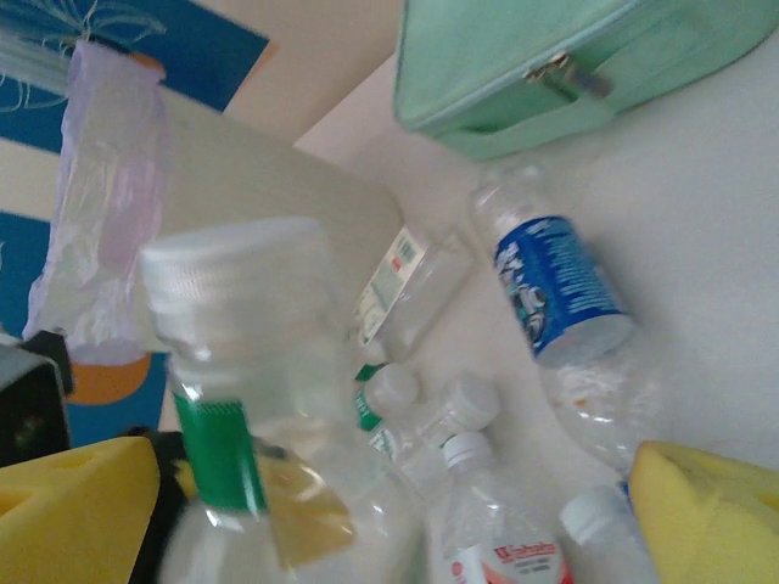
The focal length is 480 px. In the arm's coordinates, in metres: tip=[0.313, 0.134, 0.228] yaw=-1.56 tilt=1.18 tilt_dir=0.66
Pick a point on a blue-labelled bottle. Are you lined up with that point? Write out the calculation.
Blue-labelled bottle: at (560, 286)
Where the gripper would land if lowered vertically: right of the image
Offset right in the image: about -0.070 m
Offset up in the image: about 0.097 m
Image right, in the arm's axes = (cos(yaw), sin(yaw)) = (cos(-1.56), sin(-1.56)) = (0.011, -1.000)
Image up, in the arm's axes = (-sin(yaw), cos(yaw)) = (1.000, 0.011)
Move = offset right * image right + offset up * image up = -0.070 * (0.011, -1.000) + 0.097 * (1.000, 0.011) = (0.096, 0.071) m
New position = tip + move = (0.313, 0.134) + (0.096, 0.071) = (0.409, 0.205) m
Length of the move = sqrt(0.096^2 + 0.071^2) = 0.119 m
Lined up (within 0.02 m)? 0.119 >= 0.02, so no
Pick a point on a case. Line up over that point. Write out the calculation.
Case: at (536, 61)
Where the gripper would land if lowered vertically: right of the image
Offset right in the image: about -0.045 m
Offset up in the image: about 0.222 m
Image right, in the arm's axes = (cos(yaw), sin(yaw)) = (cos(-1.56), sin(-1.56)) = (0.011, -1.000)
Image up, in the arm's axes = (-sin(yaw), cos(yaw)) = (1.000, 0.011)
Move = offset right * image right + offset up * image up = -0.045 * (0.011, -1.000) + 0.222 * (1.000, 0.011) = (0.222, 0.047) m
New position = tip + move = (0.313, 0.134) + (0.222, 0.047) = (0.535, 0.181) m
Length of the move = sqrt(0.222^2 + 0.047^2) = 0.227 m
Lined up before the move (within 0.02 m)? 0.227 >= 0.02, so no
